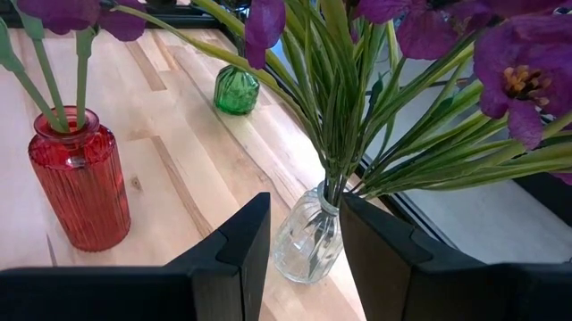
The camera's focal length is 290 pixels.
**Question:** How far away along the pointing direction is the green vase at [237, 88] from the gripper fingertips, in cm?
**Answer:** 33.5 centimeters

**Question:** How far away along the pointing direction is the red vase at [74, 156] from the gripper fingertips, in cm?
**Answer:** 8.8 centimeters

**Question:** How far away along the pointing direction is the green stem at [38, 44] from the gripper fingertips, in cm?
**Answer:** 8.4 centimeters

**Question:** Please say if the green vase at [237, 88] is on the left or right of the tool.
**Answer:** left

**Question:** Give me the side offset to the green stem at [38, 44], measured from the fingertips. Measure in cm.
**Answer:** left: 15.4 centimeters

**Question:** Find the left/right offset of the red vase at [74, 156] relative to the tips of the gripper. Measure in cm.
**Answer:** left: 15.4 centimeters

